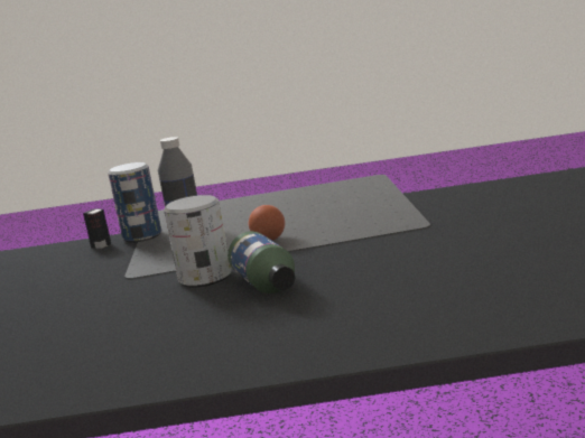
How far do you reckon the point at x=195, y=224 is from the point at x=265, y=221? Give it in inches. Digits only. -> 6.3
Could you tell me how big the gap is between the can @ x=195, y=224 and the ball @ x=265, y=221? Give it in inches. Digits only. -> 3.3
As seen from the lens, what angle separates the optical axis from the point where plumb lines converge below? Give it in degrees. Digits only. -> 74
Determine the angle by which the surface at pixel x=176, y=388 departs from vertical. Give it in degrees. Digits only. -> 90
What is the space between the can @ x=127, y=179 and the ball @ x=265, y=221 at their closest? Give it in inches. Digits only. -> 7.6
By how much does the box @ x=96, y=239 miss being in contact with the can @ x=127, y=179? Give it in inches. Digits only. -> 0.7
